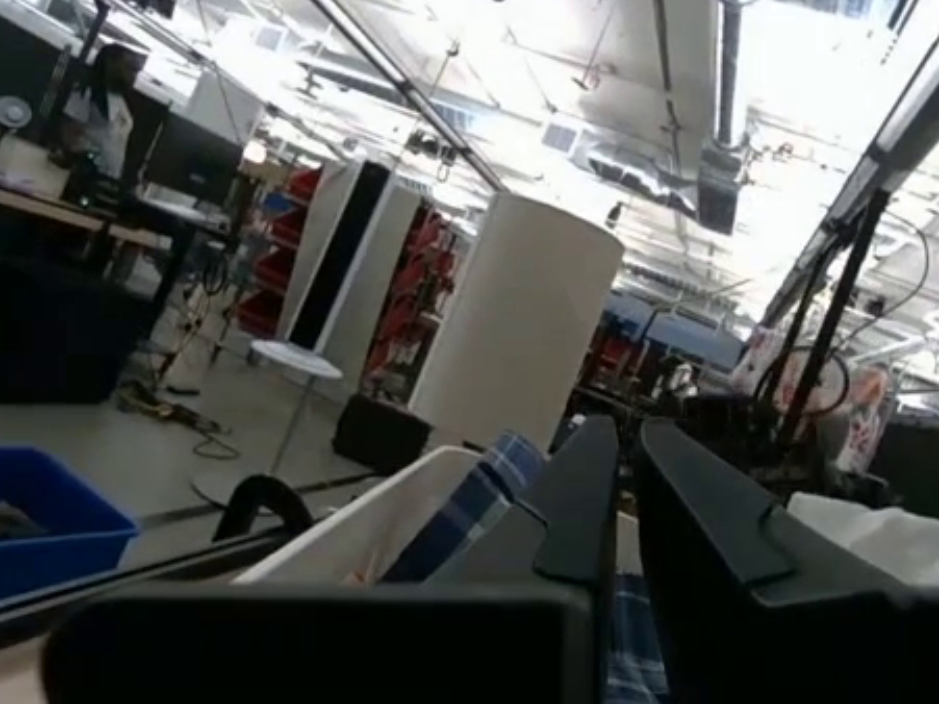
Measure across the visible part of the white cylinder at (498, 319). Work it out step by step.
Real size: about 14.5 cm
Endpoints: (451, 301), (585, 354)
Size in the image = sqrt((585 - 451)^2 + (354 - 301)^2) = 144 px
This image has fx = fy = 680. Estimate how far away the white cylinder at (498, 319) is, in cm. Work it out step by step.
Depth = focal length * real size / size in the image = 680 * 14.5 / 144 = 68.5 cm
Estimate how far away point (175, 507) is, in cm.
258.9
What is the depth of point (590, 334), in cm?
71.0
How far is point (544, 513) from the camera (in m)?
0.071
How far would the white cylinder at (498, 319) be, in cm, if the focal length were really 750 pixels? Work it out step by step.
Depth = focal length * real size / size in the image = 750 * 14.5 / 144 = 75.5 cm
